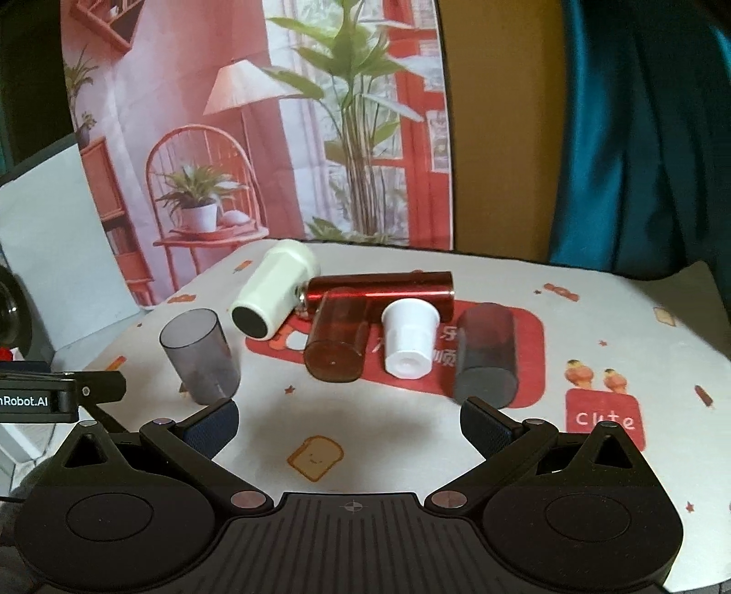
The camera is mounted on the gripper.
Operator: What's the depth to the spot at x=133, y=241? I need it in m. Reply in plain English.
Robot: Looks like 1.023 m.
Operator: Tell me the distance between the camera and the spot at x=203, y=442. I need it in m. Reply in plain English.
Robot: Somewhere near 0.100 m.
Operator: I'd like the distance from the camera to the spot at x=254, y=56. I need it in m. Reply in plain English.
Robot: It's roughly 0.609 m from the lens.
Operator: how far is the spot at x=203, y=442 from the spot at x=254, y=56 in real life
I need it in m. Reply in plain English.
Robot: About 0.861 m apart.
